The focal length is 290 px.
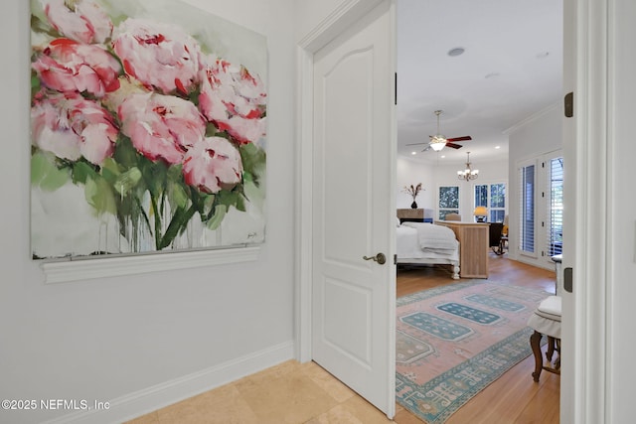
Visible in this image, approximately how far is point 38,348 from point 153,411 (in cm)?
67

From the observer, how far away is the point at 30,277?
1319mm

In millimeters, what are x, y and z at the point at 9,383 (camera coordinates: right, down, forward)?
(-1362, 759, 1283)

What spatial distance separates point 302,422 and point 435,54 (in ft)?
12.4

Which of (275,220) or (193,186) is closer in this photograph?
(193,186)

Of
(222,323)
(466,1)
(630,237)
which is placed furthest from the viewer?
(466,1)

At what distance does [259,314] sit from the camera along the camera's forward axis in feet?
6.66

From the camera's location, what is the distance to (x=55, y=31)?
1.33 metres

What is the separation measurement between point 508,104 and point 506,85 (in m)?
0.96

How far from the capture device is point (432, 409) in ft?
5.50

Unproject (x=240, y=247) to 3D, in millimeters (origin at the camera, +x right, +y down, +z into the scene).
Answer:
(-509, 237, 1922)

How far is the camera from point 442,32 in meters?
2.94

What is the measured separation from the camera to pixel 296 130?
214 cm

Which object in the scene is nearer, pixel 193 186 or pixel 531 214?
pixel 193 186

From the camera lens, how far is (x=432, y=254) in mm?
4883

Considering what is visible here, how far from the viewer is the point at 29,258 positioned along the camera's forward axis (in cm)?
132

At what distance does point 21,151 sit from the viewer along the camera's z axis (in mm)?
1294

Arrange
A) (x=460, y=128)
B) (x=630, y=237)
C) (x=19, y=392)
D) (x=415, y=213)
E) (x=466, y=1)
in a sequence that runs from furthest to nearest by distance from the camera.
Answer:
(x=415, y=213)
(x=460, y=128)
(x=466, y=1)
(x=19, y=392)
(x=630, y=237)

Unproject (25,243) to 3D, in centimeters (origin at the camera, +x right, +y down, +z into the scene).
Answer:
(-132, 14, 131)

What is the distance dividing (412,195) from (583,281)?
949 centimetres

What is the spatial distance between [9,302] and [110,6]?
1.48 meters

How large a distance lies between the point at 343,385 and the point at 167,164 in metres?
1.73

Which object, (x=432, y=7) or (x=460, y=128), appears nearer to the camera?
(x=432, y=7)
